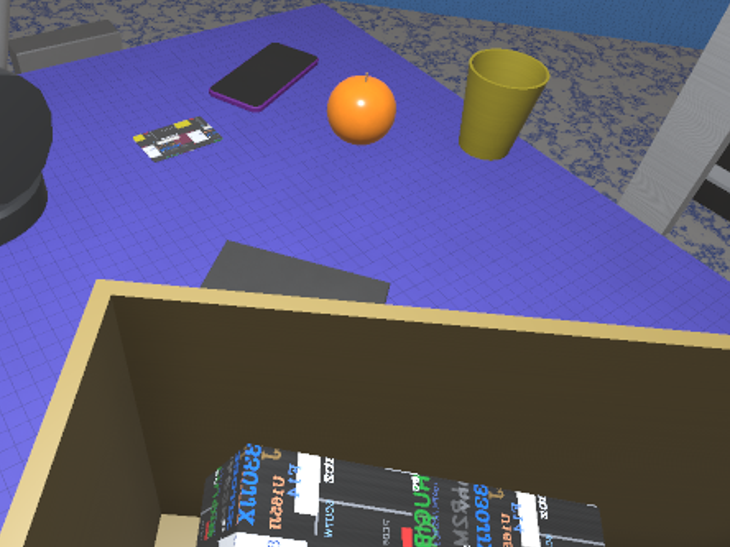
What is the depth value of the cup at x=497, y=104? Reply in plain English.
The camera sees the cup at x=497, y=104 at a depth of 687mm.

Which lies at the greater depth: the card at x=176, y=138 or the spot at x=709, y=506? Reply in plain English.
Checking the card at x=176, y=138 against the spot at x=709, y=506, the farther from the camera turns out to be the card at x=176, y=138.

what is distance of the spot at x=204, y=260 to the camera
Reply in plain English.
The spot at x=204, y=260 lies at roughly 577mm from the camera.

